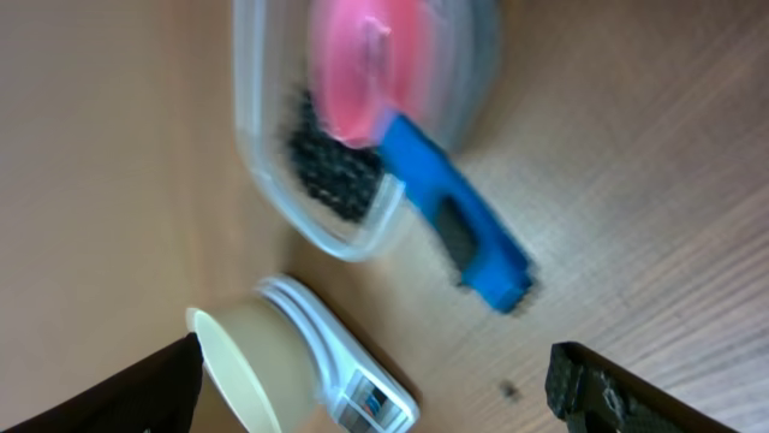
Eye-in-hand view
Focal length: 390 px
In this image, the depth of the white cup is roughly 13.3 inches.
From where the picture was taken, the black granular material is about 9.0 inches away.
